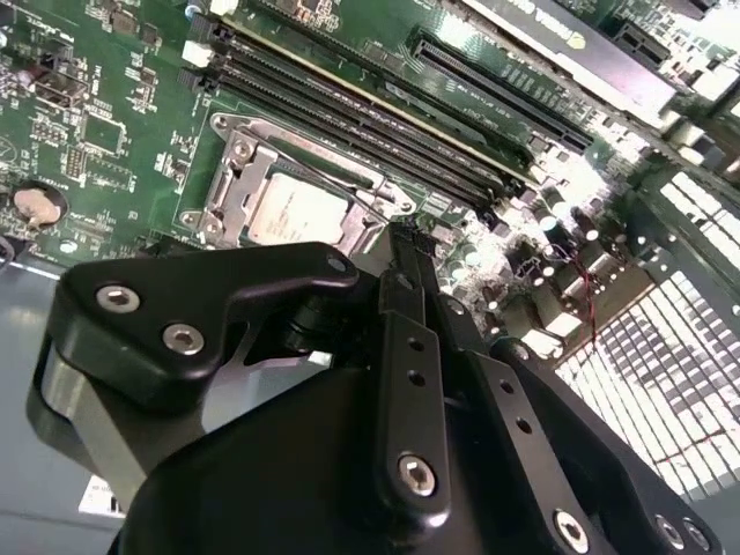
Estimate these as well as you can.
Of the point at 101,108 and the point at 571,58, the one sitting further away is the point at 101,108.
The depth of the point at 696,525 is 81 millimeters.
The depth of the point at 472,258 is 242 millimeters.
